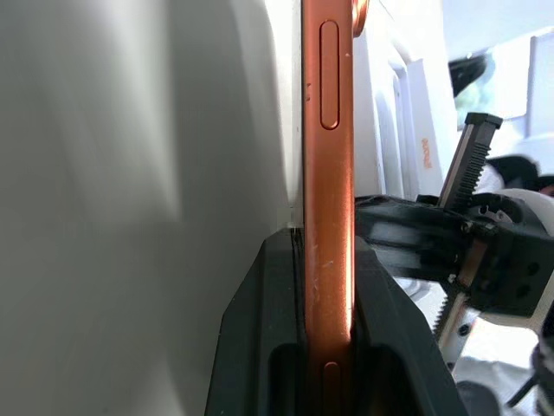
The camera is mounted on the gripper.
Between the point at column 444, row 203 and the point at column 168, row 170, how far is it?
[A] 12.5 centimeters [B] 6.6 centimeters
A
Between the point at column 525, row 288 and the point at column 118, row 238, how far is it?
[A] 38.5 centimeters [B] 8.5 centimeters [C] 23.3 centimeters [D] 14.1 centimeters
D
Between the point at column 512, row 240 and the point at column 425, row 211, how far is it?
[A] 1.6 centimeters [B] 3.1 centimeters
B
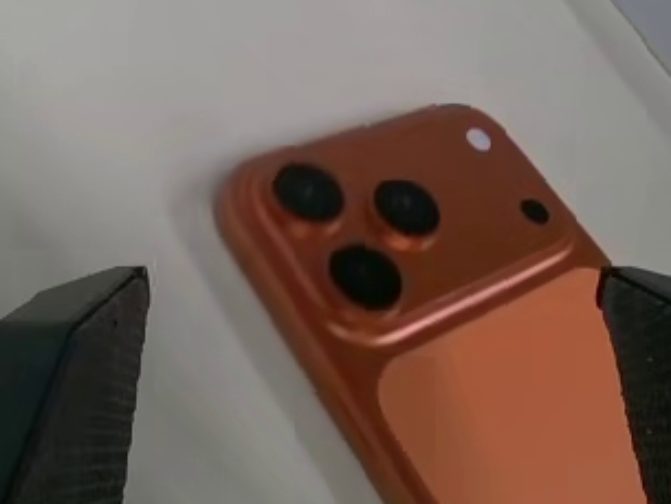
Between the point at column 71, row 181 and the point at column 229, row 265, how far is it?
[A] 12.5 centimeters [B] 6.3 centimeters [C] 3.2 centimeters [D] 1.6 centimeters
C
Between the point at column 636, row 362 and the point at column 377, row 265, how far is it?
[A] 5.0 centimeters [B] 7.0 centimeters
B
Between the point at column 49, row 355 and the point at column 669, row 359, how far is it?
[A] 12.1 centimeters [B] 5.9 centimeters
B
